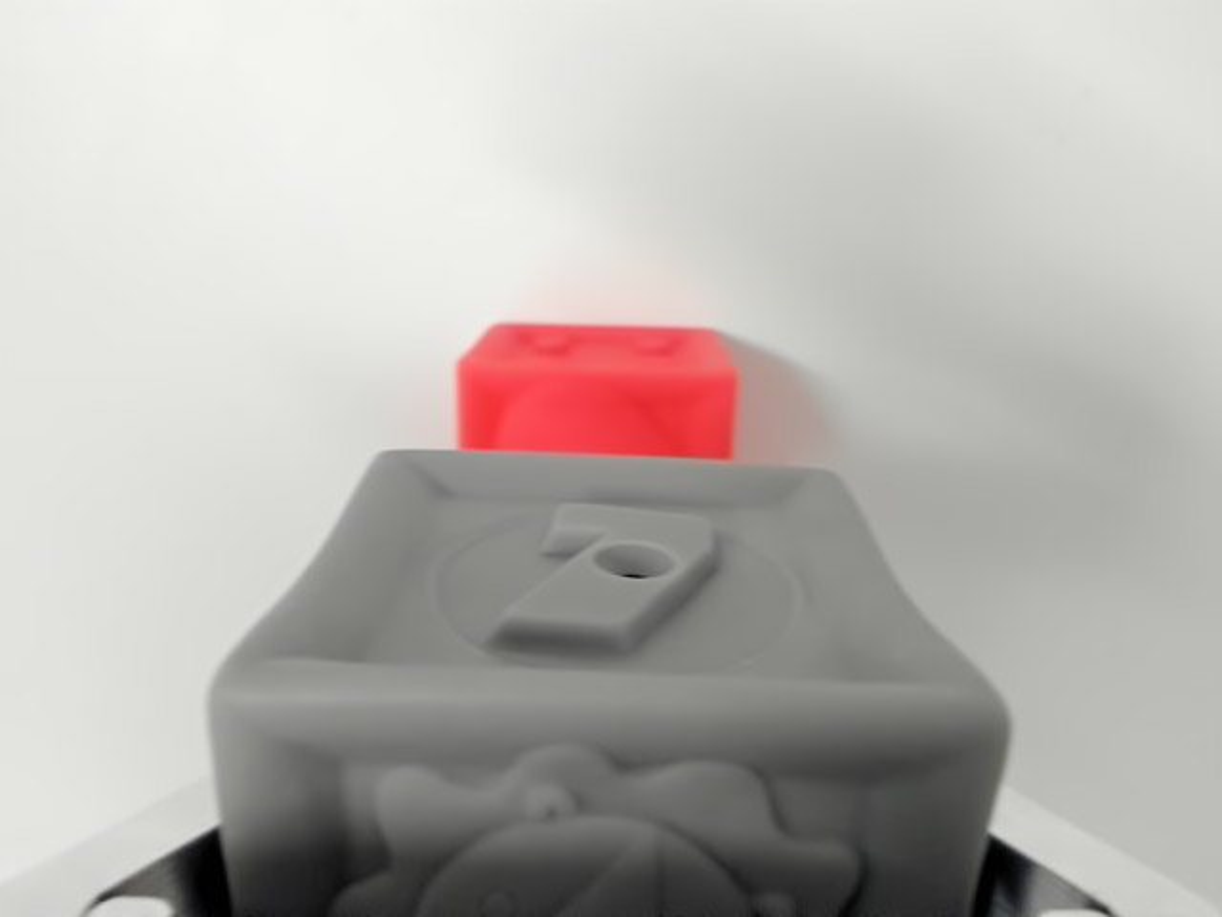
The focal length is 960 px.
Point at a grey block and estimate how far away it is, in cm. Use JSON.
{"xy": [583, 730], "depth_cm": 6.9}
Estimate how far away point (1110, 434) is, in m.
0.24
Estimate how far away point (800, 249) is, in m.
0.23
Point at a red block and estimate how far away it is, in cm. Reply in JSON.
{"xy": [608, 390], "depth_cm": 18.7}
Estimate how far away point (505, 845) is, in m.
0.07
